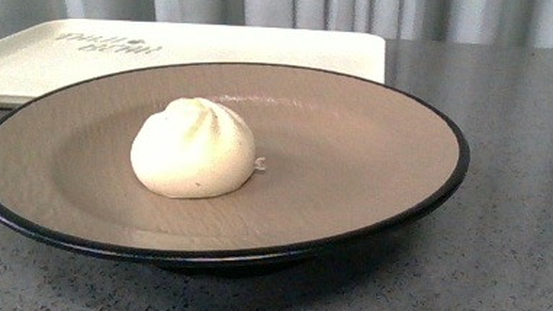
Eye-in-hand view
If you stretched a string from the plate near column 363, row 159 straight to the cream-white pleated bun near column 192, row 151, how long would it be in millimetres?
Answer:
90
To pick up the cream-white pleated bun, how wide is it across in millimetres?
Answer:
55
